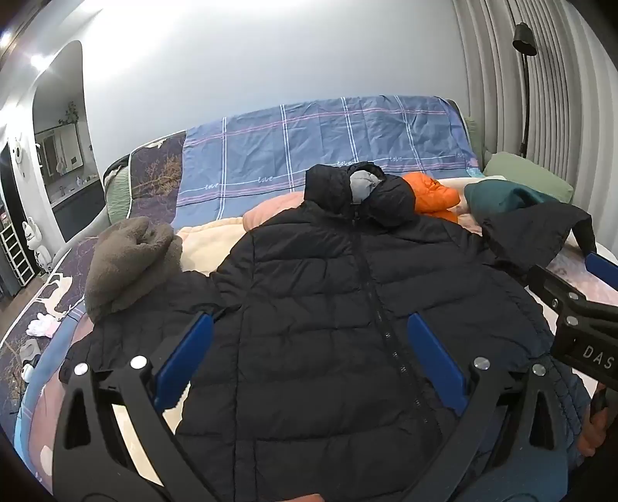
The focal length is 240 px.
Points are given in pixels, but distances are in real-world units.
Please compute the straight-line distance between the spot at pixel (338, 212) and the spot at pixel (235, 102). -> 38.9 inches
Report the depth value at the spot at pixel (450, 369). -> 2.6 inches
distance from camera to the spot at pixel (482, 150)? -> 41.9 inches
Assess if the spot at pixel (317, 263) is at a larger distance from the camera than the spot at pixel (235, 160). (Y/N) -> N
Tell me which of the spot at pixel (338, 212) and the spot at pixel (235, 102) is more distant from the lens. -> the spot at pixel (235, 102)
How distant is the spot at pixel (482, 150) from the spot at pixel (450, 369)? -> 60.9 inches
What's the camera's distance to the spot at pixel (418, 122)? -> 38.8 inches
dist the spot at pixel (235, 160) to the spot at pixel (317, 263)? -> 32.1 inches
